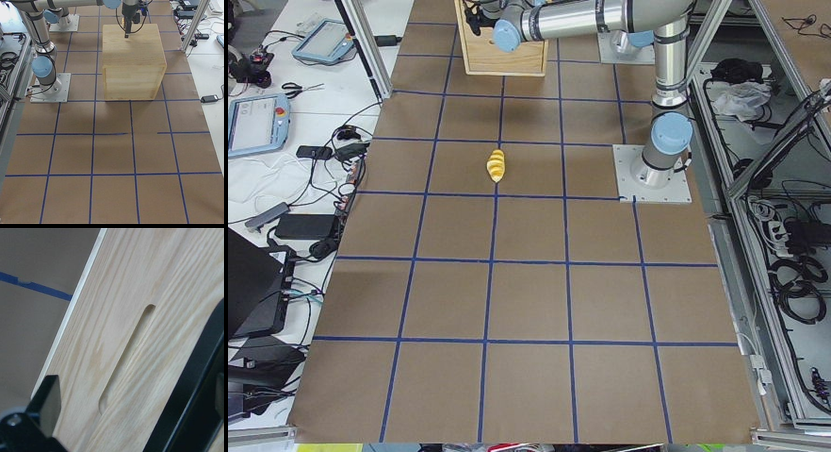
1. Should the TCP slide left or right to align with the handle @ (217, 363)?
Right.
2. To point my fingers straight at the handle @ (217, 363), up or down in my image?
Up.
